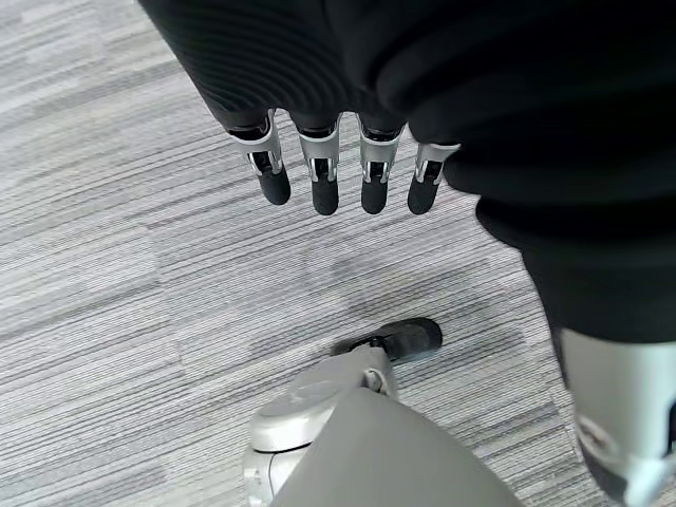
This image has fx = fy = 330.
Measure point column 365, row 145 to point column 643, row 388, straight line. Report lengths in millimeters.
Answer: 125 millimeters
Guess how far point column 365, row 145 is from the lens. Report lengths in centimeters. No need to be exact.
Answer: 14 centimeters
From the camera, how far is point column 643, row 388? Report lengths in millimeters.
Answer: 85 millimeters
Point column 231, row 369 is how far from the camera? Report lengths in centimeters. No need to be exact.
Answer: 49 centimeters
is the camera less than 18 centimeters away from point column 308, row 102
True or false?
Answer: true
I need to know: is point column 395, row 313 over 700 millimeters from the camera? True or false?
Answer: false
